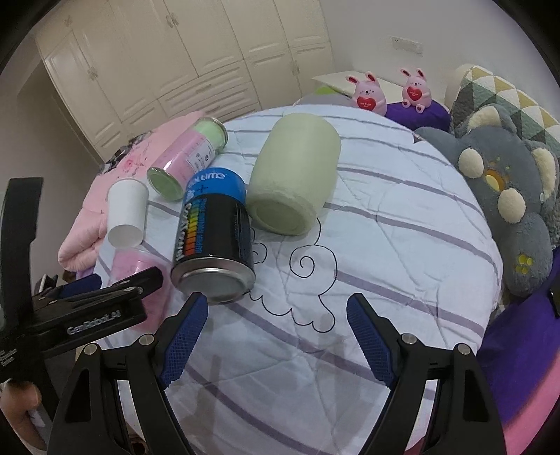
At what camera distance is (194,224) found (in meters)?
0.15

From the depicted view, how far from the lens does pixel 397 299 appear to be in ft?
0.45

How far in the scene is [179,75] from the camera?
1228 mm

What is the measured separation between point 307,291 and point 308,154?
0.11 m

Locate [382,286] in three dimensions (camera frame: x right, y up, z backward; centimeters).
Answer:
(8.0, -3.5, -14.5)

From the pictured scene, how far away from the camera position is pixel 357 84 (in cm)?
47.7

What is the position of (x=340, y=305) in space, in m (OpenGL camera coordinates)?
(0.047, -0.048, -0.147)

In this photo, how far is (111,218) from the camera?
222 mm

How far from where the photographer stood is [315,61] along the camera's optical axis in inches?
55.29

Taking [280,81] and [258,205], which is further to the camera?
[280,81]

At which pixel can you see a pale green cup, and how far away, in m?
(294,175), 0.159 m

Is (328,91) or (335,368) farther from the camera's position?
(328,91)

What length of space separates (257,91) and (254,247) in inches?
73.41

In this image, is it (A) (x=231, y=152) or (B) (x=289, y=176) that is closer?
(B) (x=289, y=176)

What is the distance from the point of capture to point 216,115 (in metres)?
1.60

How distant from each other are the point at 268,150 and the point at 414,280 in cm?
16.2

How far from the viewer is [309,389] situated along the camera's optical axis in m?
0.12

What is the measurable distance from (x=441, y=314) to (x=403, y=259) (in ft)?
0.18
